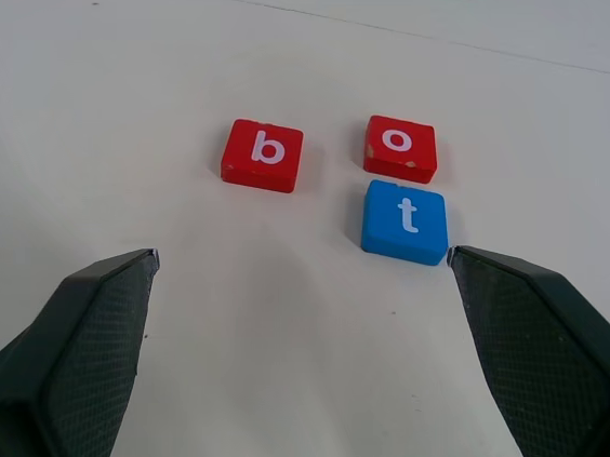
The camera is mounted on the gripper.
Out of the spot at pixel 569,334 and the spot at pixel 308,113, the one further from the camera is the spot at pixel 308,113.
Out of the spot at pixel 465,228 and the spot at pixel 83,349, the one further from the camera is the spot at pixel 465,228.
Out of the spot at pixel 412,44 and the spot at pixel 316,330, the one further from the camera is the spot at pixel 412,44.
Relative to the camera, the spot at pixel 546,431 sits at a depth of 7.0 centimeters.
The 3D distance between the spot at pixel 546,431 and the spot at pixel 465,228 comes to 11.8 centimeters.
